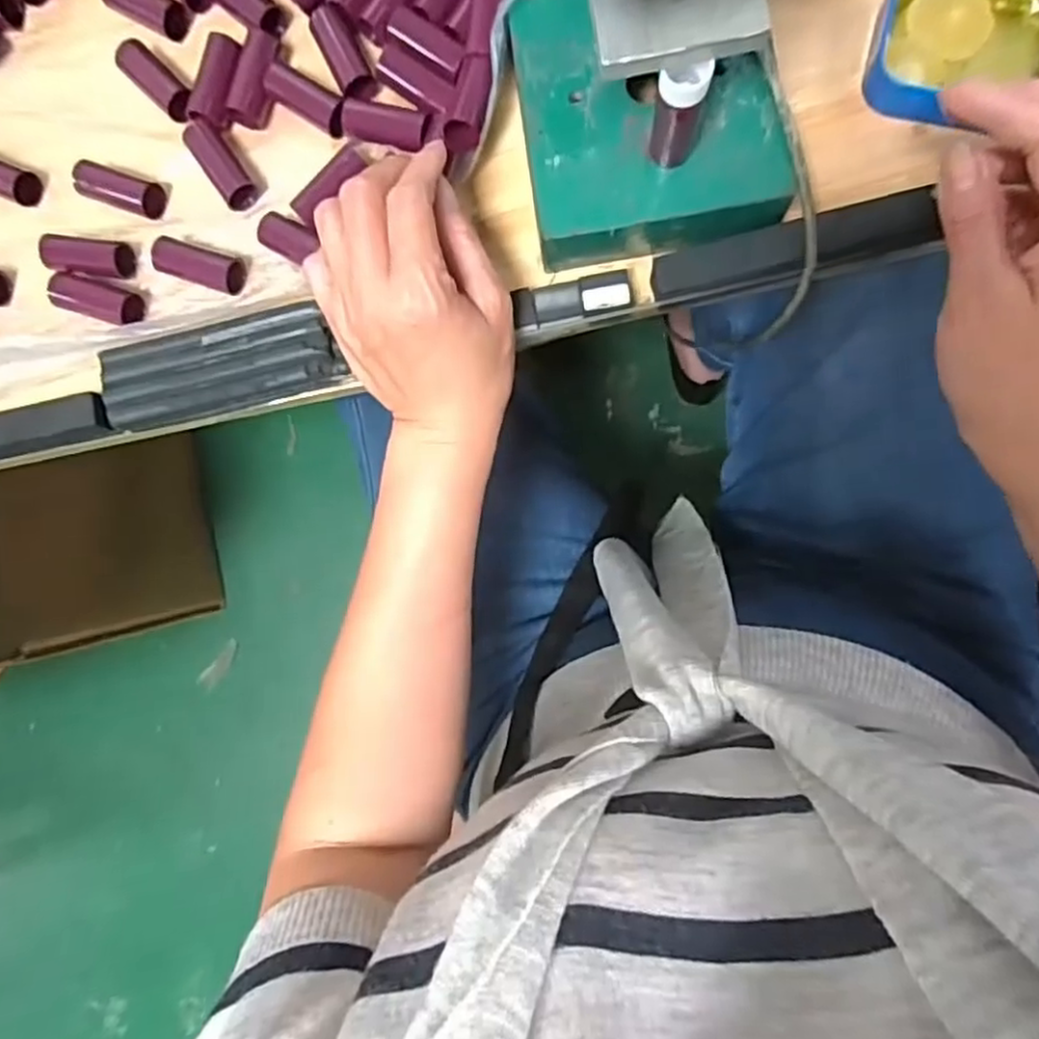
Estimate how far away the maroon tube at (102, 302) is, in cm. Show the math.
Endpoints: (47, 284), (145, 314)
True span ≈ 5.8 cm
Span in pixels = √((145 − 47)² + (314 − 284)²) = 102 px
Focal length ≈ 700 px
Distance = focal length × true span / span in pixels = 700 × 5.8 / 102 = 39.8 cm
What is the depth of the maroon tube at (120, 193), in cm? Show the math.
Endpoints: (72, 172), (167, 204)
True span ≈ 5.8 cm
Span in pixels = √((167 − 72)² + (204 − 172)²) = 100 px
Distance = focal length × true span / span in pixels = 700 × 5.8 / 100 = 40.6 cm
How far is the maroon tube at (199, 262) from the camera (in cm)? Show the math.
Endpoints: (151, 250), (246, 280)
True span ≈ 5.6 cm
Span in pixels = √((246 − 151)² + (280 − 250)²) = 100 px
Distance = focal length × true span / span in pixels = 700 × 5.6 / 100 = 39.2 cm
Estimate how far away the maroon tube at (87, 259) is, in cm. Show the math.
Endpoints: (38, 252), (136, 262)
True span ≈ 5.6 cm
Span in pixels = √((136 − 38)² + (262 − 252)²) = 99 px
Distance = focal length × true span / span in pixels = 700 × 5.6 / 99 = 39.6 cm
